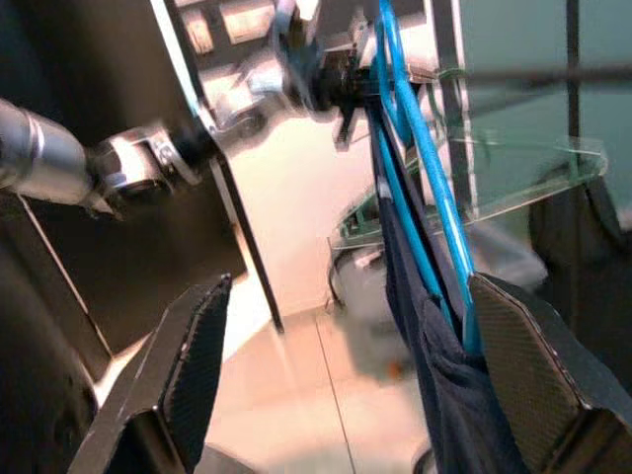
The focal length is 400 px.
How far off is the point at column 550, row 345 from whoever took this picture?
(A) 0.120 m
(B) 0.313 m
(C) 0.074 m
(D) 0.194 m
(C) 0.074 m
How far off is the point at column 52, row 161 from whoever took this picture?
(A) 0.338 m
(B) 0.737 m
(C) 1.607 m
(A) 0.338 m
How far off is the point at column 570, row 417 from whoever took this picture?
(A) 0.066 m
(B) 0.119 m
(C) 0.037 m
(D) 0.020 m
(A) 0.066 m
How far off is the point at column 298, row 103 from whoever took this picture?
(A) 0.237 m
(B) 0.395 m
(B) 0.395 m
